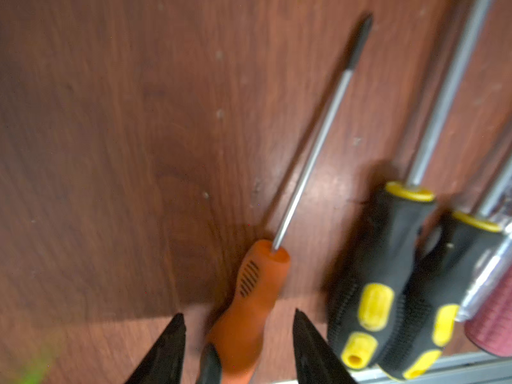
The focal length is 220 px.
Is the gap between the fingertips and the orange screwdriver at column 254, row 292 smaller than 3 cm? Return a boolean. true
